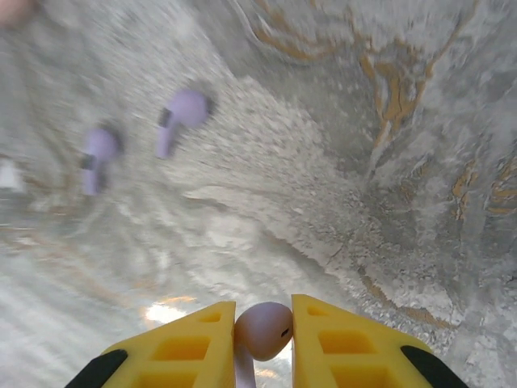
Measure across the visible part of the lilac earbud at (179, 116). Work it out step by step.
Actual size ≈ 2.7 cm
Edge pixels: (157, 139), (202, 94)
Size in the image = √((202 − 157)² + (139 − 94)²) = 64 px
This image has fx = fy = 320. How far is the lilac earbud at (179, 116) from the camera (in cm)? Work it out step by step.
Distance from the camera = focal length × actual size ÷ size in the image = 320 × 2.7 ÷ 64 = 13.5 cm
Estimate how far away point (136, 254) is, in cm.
15.1
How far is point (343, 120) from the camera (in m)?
0.122
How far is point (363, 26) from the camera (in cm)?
11.8
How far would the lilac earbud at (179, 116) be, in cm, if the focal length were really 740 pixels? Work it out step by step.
Distance from the camera = focal length × actual size ÷ size in the image = 740 × 2.7 ÷ 64 = 31.2 cm
